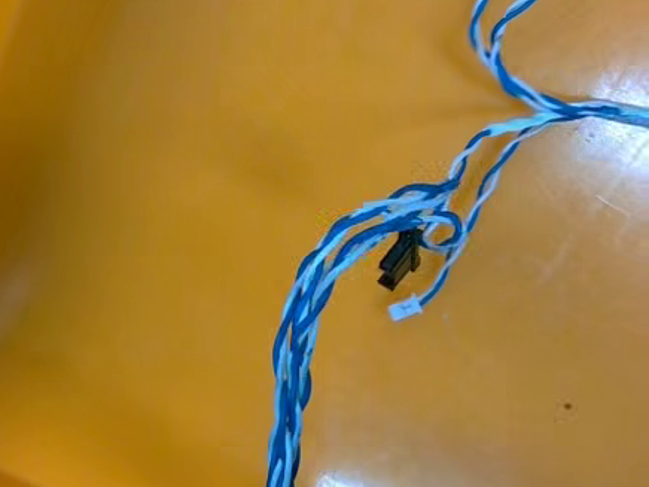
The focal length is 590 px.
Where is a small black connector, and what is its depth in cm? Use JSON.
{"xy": [401, 259], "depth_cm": 16.2}
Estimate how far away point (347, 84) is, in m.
0.148
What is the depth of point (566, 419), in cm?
17.9
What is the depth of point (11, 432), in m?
0.189
